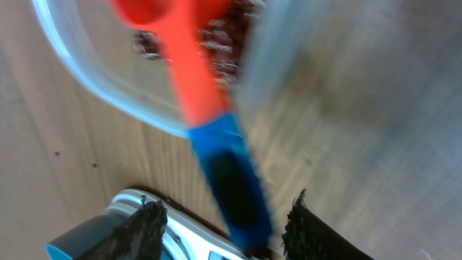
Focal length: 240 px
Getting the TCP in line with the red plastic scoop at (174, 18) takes 1.9 cm left and 7.2 cm up.
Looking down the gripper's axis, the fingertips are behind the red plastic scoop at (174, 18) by 2.0 cm.
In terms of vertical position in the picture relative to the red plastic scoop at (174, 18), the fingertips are further down.
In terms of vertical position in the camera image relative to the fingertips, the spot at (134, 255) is further down.
